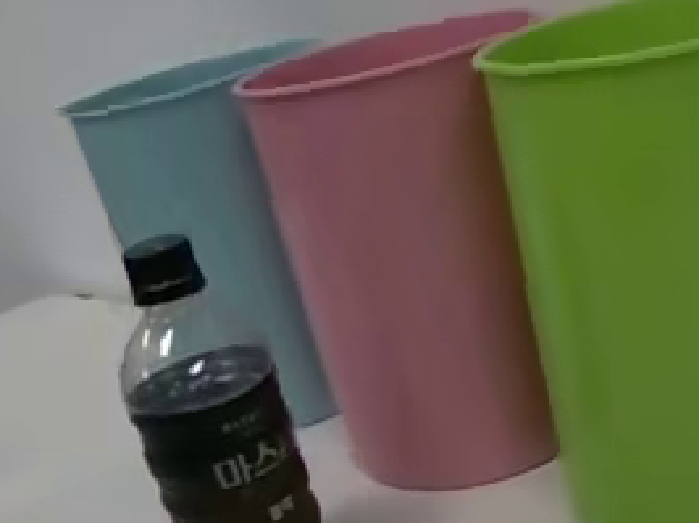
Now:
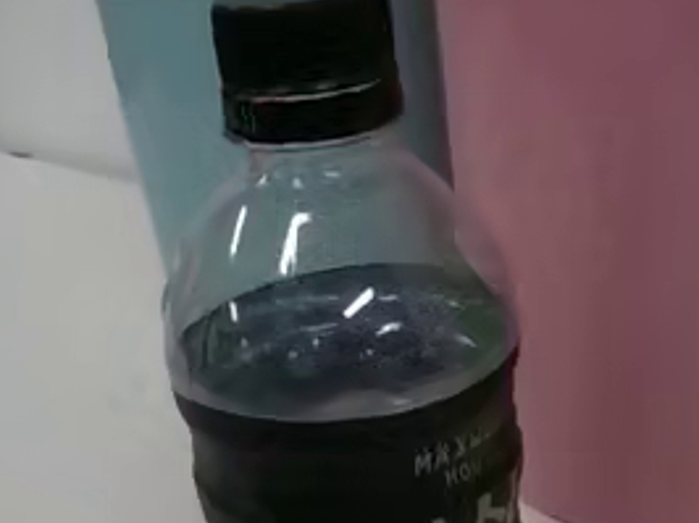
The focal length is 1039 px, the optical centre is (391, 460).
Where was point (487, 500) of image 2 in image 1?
[263, 445]
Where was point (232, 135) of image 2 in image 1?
[138, 304]
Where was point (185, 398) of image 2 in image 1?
[132, 415]
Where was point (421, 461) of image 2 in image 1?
[225, 427]
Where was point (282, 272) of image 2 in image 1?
[164, 355]
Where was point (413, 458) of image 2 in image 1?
[221, 426]
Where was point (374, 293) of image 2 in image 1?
[202, 361]
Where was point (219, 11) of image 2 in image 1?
[126, 257]
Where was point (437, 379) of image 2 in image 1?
[228, 392]
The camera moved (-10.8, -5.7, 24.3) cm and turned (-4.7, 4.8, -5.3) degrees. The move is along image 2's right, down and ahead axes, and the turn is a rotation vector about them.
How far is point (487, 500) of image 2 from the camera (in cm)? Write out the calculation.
Match in image 1: (263, 445)
Lens distortion: small
With the camera's turn undone = (263, 445) rotated by (4.7, -4.8, 5.3) degrees = (179, 343)
Shift in x = 179 - 487 = -308 px
Pixels from centre = 179 - 391 = -212 px
Depth = (focal length * move right - pixels from centre * move ahead) / shift = (1039 * (-10.8) - (-212) * 24.3) / (-308) = (-11221.2 - (-5151.6)) / (-308) = -6069.6 / (-308) = 19.7 cm
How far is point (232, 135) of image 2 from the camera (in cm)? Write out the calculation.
Match in image 1: (138, 304)
Lens distortion: small
With the camera's turn undone = (138, 304) rotated by (4.7, -4.8, 5.3) degrees = (59, 183)
Shift in x = 59 - 232 = -173 px
Pixels from centre = 59 - 391 = -332 px
Depth = (focal length * move right - pixels from centre * move ahead) / shift = (1039 * (-10.8) - (-332) * 24.3) / (-173) = (-11221.2 - (-8067.6)) / (-173) = -3153.6 / (-173) = 18.2 cm
